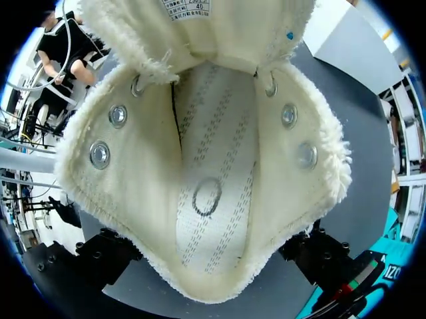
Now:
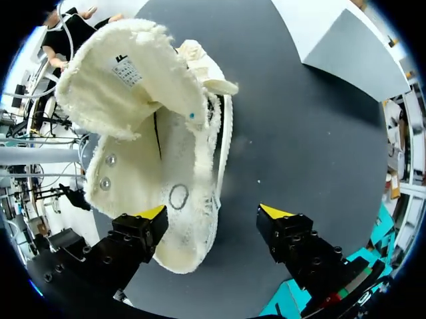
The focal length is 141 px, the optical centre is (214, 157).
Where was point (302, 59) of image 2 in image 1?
[313, 53]
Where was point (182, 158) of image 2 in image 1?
[210, 144]
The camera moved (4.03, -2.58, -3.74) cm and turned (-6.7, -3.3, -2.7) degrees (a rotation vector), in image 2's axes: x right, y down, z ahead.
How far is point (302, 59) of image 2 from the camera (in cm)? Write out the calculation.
In image 1: (313, 53)
Lens distortion: too large to triangulate
Estimated depth: about 15.1 cm
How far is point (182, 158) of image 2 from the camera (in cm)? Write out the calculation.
In image 1: (210, 144)
Lens distortion: small
With the camera's turn undone = (210, 144) rotated by (6.7, 3.3, 2.7) degrees = (219, 127)
Shift in x = 219 - 182 = 37 px
Pixels from centre = 219 - 214 = 5 px
Depth = (focal length * move right - pixels from centre * move ahead) / shift = (141 * 4.03 - 5 * (-3.74)) / 37 = (568.23 - (-18.7)) / 37 = 586.93 / 37 = 15.9 cm
